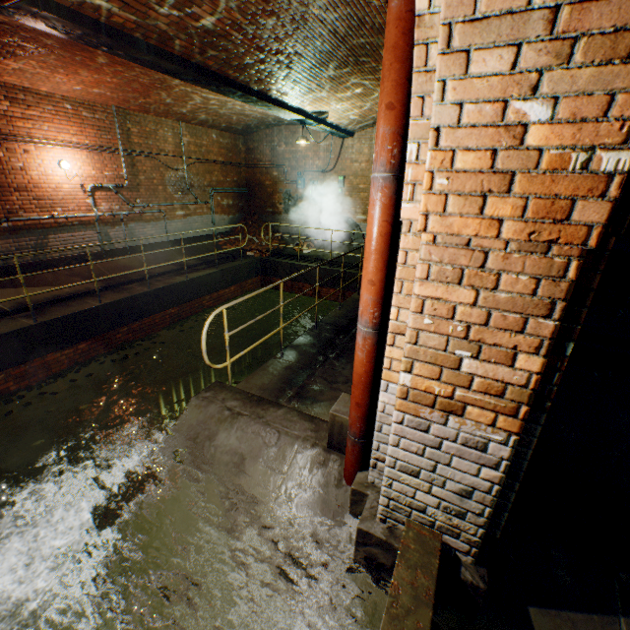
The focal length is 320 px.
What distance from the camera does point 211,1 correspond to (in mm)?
3844

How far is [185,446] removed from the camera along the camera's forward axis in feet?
11.0

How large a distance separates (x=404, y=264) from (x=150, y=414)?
30.9 ft

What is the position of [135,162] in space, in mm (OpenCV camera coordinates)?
(-5396, -4568, 9461)

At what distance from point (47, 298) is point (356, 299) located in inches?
280

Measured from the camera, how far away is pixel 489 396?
167 centimetres

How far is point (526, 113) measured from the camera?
3.80ft

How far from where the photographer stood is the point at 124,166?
9117mm

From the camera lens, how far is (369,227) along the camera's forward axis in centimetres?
202

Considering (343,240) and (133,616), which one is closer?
(133,616)

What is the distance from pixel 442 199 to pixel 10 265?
381 inches

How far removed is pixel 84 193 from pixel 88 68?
9.85 ft

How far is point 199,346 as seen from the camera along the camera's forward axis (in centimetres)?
1026

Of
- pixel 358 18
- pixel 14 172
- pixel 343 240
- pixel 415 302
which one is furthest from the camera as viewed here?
pixel 343 240

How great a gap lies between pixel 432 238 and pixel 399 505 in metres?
1.82

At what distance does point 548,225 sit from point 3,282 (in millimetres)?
9858

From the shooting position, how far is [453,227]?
1456 mm

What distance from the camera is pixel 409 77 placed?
1664mm

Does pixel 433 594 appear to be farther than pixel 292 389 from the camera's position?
No

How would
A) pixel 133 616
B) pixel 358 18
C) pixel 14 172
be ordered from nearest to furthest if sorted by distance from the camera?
pixel 133 616
pixel 358 18
pixel 14 172

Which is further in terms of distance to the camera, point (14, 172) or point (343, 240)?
point (343, 240)

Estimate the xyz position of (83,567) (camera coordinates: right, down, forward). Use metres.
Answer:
(-2.48, 2.70, 3.37)

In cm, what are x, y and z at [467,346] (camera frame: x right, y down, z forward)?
(79, 16, 163)
